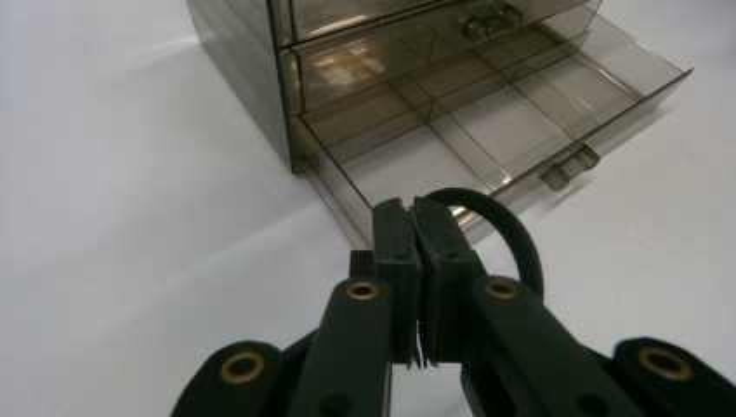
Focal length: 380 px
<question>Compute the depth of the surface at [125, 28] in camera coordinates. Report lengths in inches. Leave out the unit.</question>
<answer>9.9</answer>
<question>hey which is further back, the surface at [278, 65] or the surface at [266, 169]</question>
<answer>surface at [266, 169]</answer>
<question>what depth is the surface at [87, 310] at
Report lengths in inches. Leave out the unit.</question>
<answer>6.0</answer>
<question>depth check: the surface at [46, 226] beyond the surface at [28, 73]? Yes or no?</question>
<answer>No.</answer>
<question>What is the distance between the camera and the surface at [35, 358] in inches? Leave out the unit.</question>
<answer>5.5</answer>
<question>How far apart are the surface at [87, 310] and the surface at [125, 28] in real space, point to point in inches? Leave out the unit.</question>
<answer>7.8</answer>
